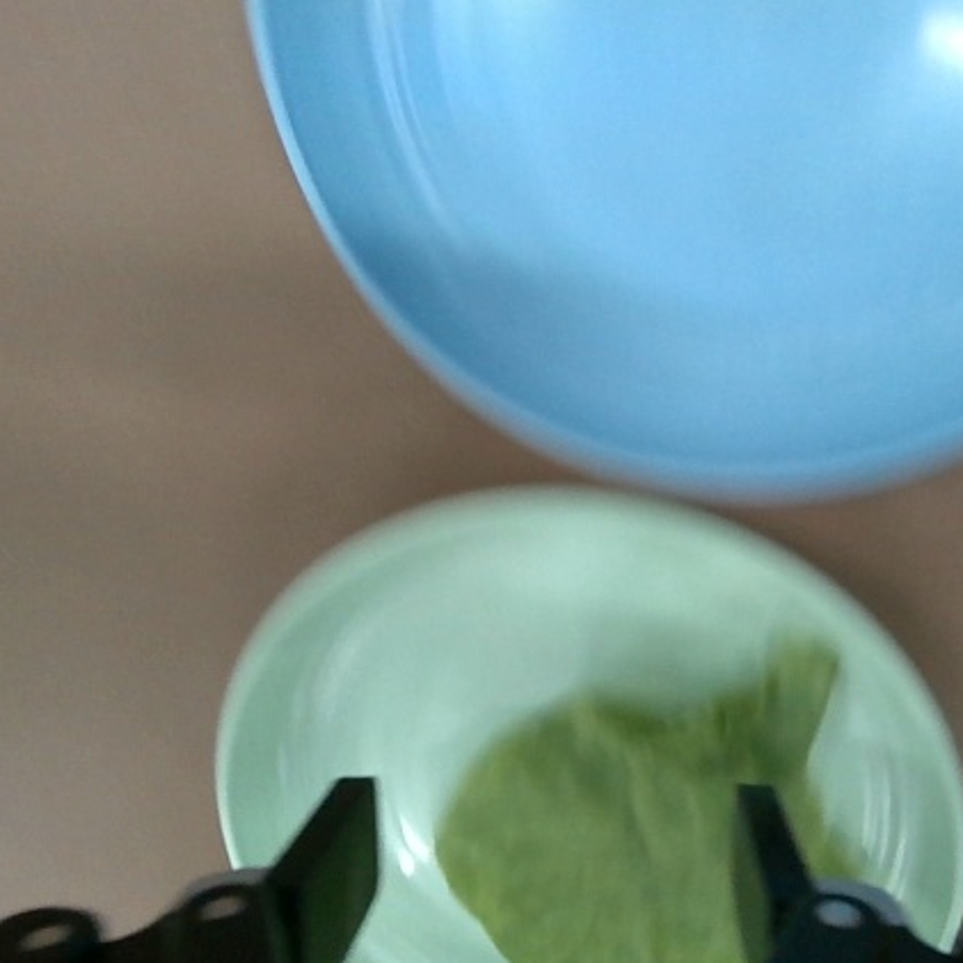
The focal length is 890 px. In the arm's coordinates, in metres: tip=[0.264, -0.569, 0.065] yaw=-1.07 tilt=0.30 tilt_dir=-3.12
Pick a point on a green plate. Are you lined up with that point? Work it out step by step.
Green plate: pixel (449, 623)
Going straight down, the gripper lands at: (610, 652)
Offset right in the image ≈ -0.043 m
Offset up in the image ≈ 0.007 m
Image right, in the arm's axes = (cos(yaw), sin(yaw)) = (cos(-1.07), sin(-1.07)) = (0.480, -0.877)
Image up, in the arm's axes = (-sin(yaw), cos(yaw)) = (0.877, 0.480)
Move = offset right · image right + offset up · image up = -0.043 · (0.480, -0.877) + 0.007 · (0.877, 0.480) = (-0.015, 0.041) m
New position = tip + move = (0.264, -0.569) + (-0.015, 0.041) = (0.249, -0.528) m
Distance to move = √((-0.015)² + 0.041²) = 0.044 m
Lined up (within 0.02 m)? 0.044 ≥ 0.02, so no
